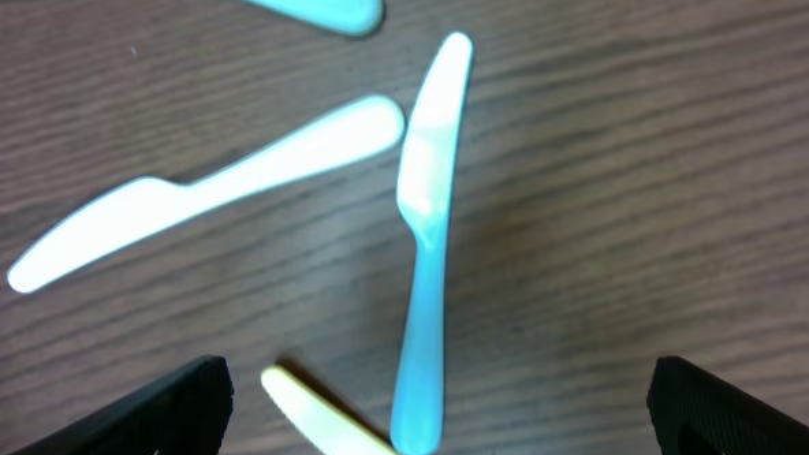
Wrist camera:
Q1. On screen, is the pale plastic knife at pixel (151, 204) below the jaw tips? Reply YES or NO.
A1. NO.

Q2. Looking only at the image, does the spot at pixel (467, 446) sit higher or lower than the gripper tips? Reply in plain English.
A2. In the image, the spot at pixel (467, 446) appears lower than the gripper tips.

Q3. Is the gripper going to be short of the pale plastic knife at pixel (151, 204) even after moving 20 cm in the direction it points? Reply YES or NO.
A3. NO

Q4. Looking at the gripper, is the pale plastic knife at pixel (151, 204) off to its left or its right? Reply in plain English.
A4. The side of the gripper that the pale plastic knife at pixel (151, 204) is on is the left.

